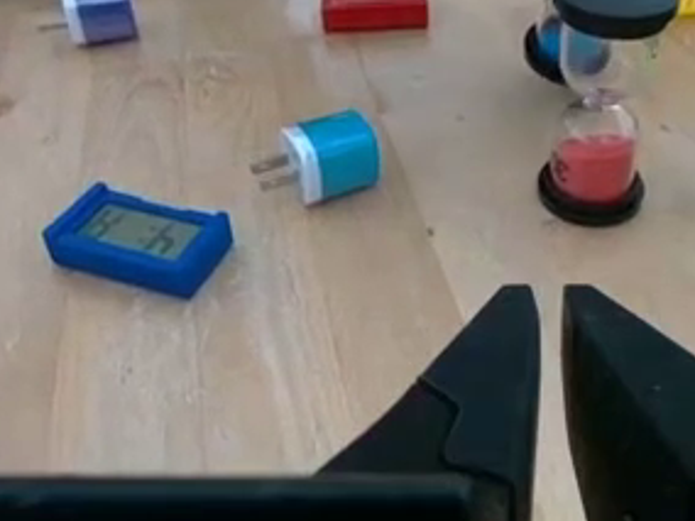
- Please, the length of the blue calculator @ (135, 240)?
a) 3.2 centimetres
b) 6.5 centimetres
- b
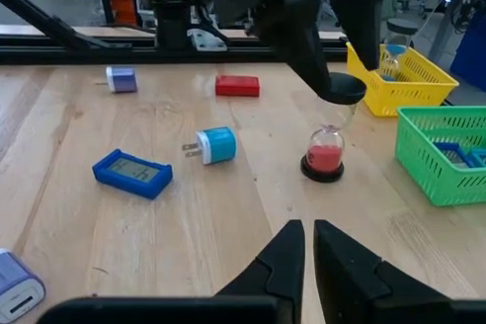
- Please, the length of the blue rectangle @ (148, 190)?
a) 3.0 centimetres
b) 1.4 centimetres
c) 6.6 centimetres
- c
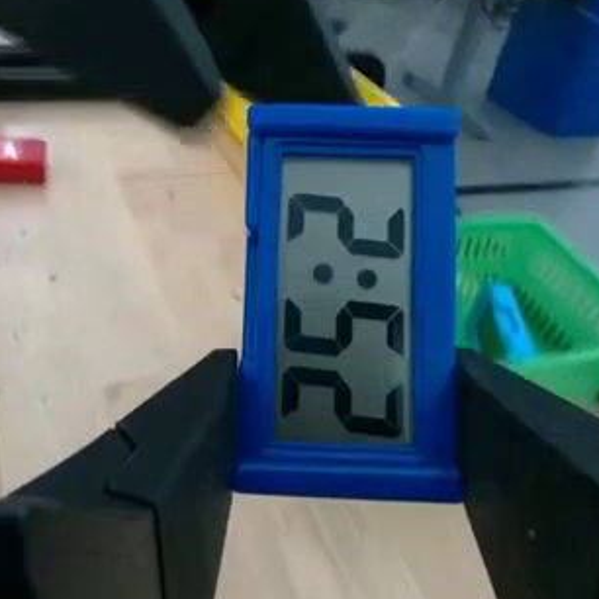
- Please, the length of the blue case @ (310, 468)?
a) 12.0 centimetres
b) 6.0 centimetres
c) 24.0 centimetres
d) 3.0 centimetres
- b
